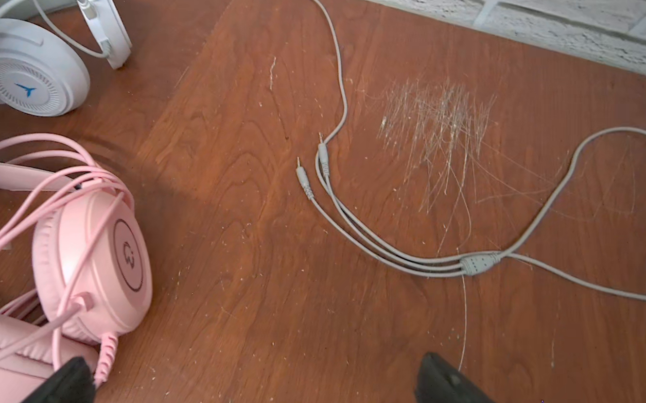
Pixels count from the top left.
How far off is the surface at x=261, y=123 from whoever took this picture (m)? It's about 0.360 meters away.
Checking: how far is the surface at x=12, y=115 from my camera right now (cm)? That's 29.5 centimeters.
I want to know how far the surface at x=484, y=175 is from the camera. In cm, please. 39.1 centimeters or so.
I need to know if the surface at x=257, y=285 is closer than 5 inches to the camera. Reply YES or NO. NO
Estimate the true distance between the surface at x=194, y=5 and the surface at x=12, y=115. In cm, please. Around 26.7 centimeters, point to point.
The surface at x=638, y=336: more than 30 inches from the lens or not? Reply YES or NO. NO
